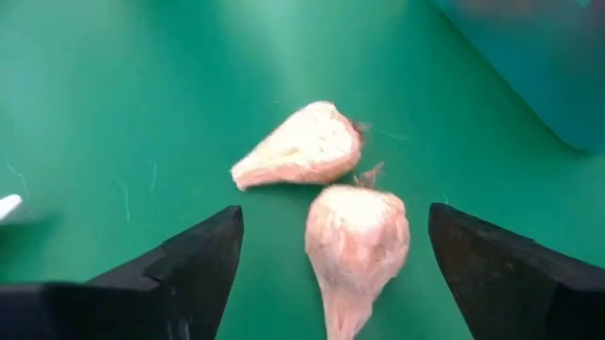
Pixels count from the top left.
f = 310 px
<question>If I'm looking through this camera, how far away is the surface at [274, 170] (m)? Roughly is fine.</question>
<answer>About 0.15 m.</answer>
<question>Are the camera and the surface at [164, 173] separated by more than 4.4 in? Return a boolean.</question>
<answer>true</answer>
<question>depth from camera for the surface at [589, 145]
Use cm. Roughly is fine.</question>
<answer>Roughly 16 cm from the viewpoint.</answer>
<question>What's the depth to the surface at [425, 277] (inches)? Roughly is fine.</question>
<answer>That's 6 in.</answer>
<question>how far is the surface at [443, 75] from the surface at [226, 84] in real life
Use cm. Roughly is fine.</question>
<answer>~14 cm</answer>
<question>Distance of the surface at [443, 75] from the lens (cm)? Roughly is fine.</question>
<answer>Estimated at 20 cm.</answer>
